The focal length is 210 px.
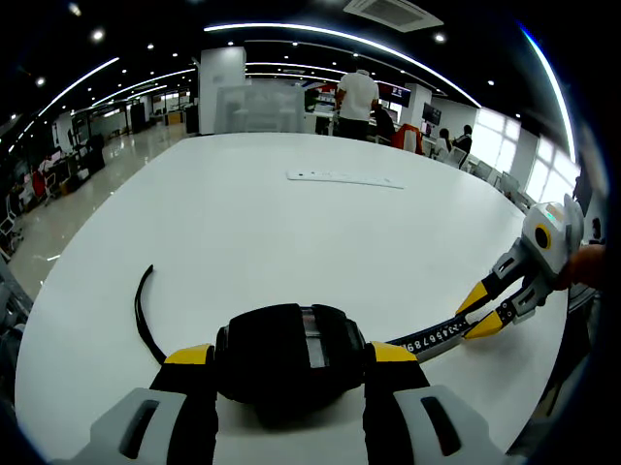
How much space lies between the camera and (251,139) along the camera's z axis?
0.68 m

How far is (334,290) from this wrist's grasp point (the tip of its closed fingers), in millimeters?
95

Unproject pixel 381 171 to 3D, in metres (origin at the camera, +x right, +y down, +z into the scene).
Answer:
(0.220, -0.204, 0.511)

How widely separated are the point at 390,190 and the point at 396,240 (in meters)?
0.19

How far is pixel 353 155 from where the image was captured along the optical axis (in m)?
0.60

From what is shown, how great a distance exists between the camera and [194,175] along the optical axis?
40.6 centimetres

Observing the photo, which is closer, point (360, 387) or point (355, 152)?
point (360, 387)

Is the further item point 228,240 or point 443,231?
point 443,231

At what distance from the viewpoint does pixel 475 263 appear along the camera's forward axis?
0.25 meters

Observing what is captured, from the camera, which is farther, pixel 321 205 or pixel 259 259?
pixel 321 205

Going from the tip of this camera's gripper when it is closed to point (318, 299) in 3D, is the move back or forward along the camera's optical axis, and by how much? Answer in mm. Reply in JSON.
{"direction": "forward", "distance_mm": 79}

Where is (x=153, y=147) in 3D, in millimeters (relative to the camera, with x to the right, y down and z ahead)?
(-2890, -1932, 2933)

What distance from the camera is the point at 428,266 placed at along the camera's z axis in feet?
0.78

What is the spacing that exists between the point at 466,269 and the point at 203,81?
5332 millimetres

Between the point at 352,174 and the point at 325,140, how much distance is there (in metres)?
0.37

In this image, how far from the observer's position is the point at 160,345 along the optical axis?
0.14 m

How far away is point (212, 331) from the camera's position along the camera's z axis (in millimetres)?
158

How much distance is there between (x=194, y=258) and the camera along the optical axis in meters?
0.22

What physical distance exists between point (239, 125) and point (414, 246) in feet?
3.37

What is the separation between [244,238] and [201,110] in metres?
4.99

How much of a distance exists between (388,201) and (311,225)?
18.3cm

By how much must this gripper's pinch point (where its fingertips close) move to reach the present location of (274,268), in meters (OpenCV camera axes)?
(-0.033, -0.034, 0.106)

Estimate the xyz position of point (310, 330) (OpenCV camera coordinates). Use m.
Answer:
(0.004, 0.036, 0.082)

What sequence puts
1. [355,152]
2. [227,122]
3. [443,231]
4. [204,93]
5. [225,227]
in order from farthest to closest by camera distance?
[204,93], [227,122], [355,152], [443,231], [225,227]

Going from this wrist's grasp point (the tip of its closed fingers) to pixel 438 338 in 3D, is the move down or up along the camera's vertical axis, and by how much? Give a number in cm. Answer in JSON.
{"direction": "down", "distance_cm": 2.6}

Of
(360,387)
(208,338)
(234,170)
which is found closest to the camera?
(360,387)

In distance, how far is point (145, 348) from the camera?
0.13 m
